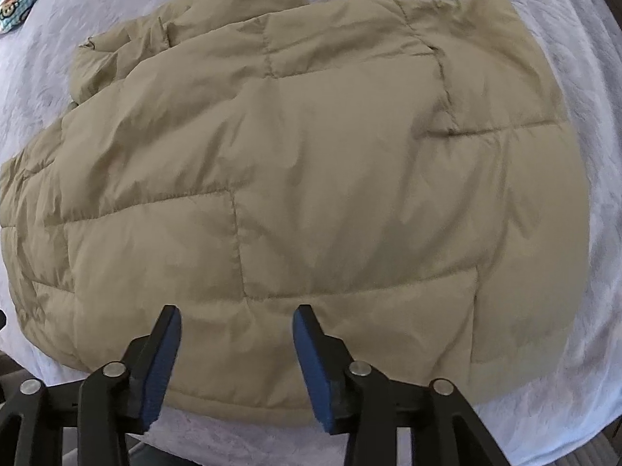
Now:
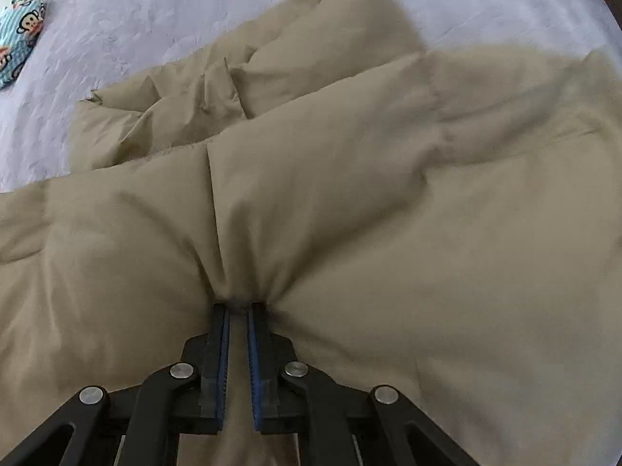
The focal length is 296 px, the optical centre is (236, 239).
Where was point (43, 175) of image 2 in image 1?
[49, 100]
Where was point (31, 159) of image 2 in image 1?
[39, 89]
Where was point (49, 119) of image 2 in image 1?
[54, 57]
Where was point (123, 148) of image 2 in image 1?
[99, 76]
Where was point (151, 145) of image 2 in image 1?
[115, 74]
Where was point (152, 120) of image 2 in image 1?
[117, 59]
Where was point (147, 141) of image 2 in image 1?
[114, 71]
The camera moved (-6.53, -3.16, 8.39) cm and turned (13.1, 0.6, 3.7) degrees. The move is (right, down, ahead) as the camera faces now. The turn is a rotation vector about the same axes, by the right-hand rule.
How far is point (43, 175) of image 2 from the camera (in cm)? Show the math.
In image 1: (49, 100)
Lens distortion: too large to triangulate
Estimated depth ≈ 29.9 cm
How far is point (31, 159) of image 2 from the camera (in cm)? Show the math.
In image 1: (39, 89)
Lens distortion: too large to triangulate
Estimated depth ≈ 32.4 cm
